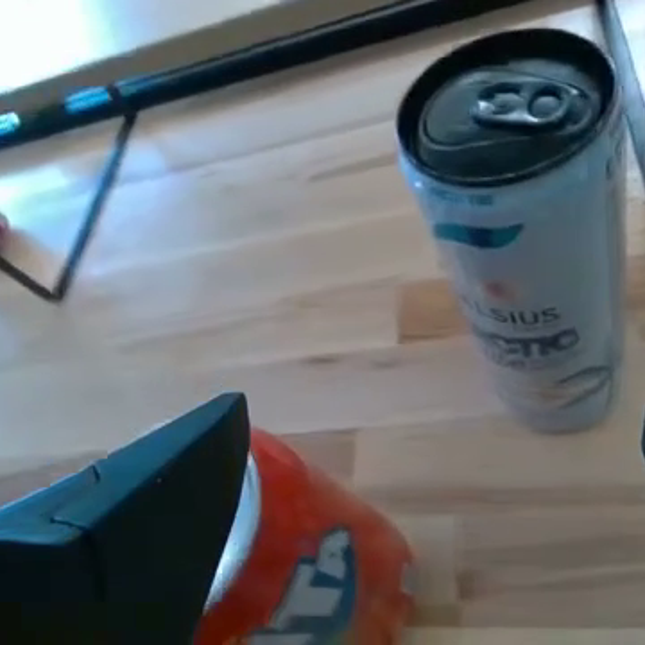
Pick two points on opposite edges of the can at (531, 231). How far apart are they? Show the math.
Actual size ≈ 5.5 cm
Edges: (436, 241), (622, 222)
Size in the image = √((622 − 436)² + (241 − 222)²) = 187 px
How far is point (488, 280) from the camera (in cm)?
17.2
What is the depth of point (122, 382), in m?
0.354
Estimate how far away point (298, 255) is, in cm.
36.4
